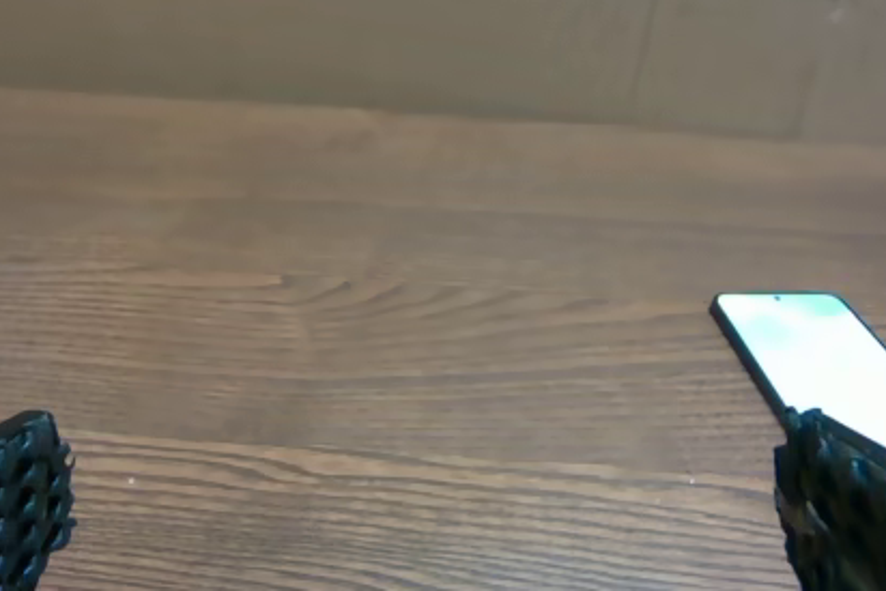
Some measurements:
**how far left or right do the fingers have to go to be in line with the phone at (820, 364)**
I'd say 0.208 meters to the right.

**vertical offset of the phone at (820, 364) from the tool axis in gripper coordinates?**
Move 0.151 meters down.

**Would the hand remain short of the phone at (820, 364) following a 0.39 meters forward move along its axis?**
no

